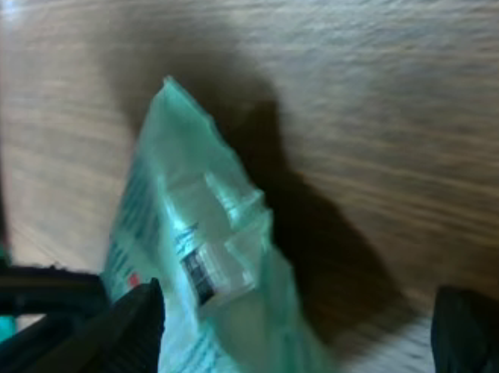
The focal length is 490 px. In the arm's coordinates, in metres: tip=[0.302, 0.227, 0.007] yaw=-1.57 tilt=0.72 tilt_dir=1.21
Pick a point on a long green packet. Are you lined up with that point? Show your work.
Long green packet: at (244, 355)
Spot straight below the gripper: (356, 269)
Gap right in the image ~ -0.006 m
Gap up in the image ~ -0.008 m
Image right, in the arm's axes = (cos(yaw), sin(yaw)) = (cos(-1.57), sin(-1.57)) = (0.001, -1.000)
Image up, in the arm's axes = (-sin(yaw), cos(yaw)) = (1.000, 0.001)
Move = gap right * image right + gap up * image up = -0.006 * (0.001, -1.000) + (-0.008) * (1.000, 0.001) = (-0.008, 0.006) m
Target = tip + move = (0.302, 0.227) + (-0.008, 0.006) = (0.294, 0.233) m
Distance to move = sqrt((-0.008)**2 + 0.006**2) = 0.010 m
Lined up (within 0.02 m)? 0.010 < 0.02, so yes
